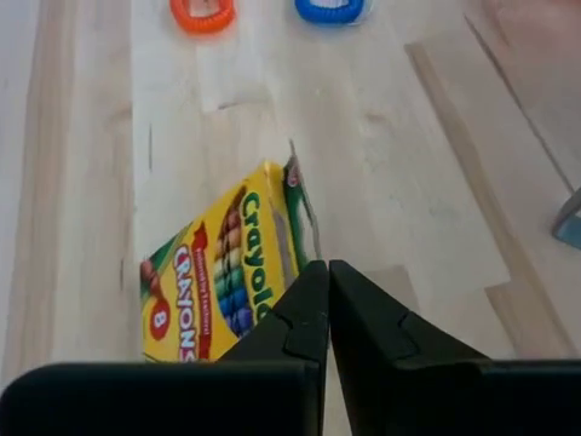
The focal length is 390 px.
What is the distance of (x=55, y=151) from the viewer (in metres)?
0.254

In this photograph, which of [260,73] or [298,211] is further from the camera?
[260,73]

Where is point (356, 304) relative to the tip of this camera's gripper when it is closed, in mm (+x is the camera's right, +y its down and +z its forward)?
(1, -1, -31)

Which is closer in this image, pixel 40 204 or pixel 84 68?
pixel 40 204

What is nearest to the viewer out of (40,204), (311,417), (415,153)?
(311,417)

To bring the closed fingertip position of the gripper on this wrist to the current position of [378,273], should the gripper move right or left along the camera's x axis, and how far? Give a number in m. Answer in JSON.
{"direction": "right", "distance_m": 0.030}

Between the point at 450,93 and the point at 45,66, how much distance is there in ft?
0.937

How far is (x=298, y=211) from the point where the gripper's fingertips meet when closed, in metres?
0.048

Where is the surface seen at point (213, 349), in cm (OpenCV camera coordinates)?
(-2.8, 4.8, 14.3)

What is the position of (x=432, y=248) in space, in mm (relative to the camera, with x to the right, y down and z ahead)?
(69, 15, 190)

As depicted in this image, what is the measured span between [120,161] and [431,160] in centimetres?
18.3

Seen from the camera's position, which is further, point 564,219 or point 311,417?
point 564,219

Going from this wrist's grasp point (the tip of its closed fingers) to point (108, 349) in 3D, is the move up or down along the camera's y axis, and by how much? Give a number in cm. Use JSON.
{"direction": "down", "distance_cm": 4.6}

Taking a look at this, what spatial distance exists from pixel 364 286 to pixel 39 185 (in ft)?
0.772

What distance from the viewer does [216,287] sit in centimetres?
15.2

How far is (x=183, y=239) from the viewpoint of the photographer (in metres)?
0.172

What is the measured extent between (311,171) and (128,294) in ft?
0.382

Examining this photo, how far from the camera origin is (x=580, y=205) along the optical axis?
161 millimetres

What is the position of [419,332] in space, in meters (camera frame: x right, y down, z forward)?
(0.022, 0.019, 0.067)

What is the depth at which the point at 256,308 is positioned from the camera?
139 mm

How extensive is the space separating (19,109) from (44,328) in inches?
6.45

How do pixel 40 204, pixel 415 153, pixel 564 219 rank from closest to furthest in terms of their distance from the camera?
1. pixel 564 219
2. pixel 415 153
3. pixel 40 204

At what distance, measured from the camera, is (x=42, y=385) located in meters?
0.034

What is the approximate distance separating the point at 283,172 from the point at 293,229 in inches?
0.96

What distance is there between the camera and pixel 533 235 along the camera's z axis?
0.184 metres

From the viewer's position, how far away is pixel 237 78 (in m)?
0.257

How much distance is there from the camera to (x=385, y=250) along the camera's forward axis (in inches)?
7.61
